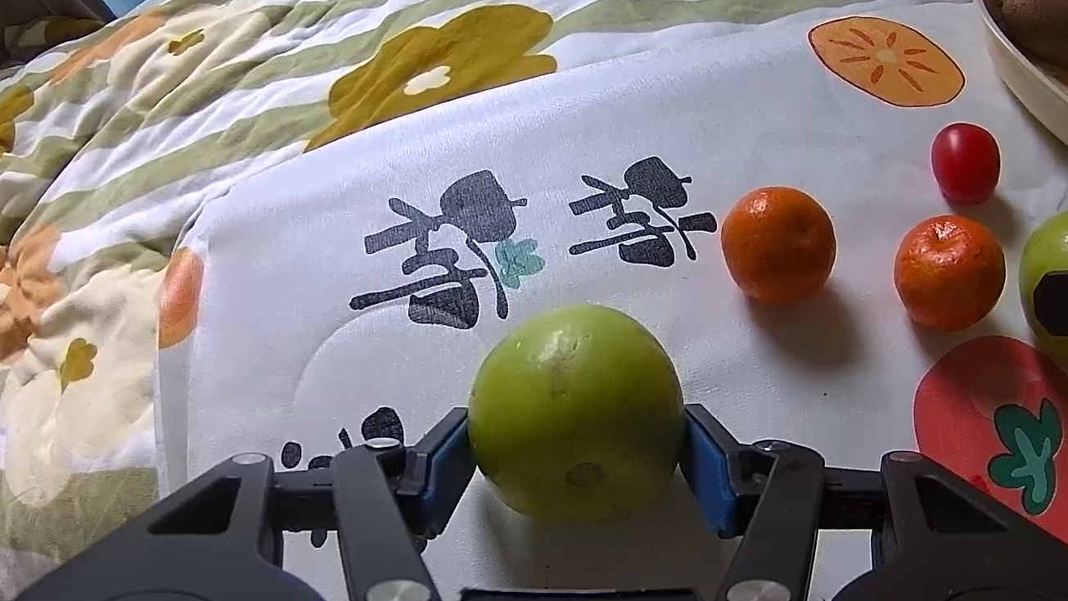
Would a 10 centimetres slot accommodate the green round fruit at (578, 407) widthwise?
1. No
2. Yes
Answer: 2. Yes
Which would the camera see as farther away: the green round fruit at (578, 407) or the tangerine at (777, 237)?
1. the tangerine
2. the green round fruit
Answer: 1. the tangerine
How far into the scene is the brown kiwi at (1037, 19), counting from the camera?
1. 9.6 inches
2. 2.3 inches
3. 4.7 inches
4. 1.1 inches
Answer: 1. 9.6 inches
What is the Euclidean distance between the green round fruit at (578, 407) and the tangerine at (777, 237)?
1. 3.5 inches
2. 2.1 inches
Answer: 1. 3.5 inches
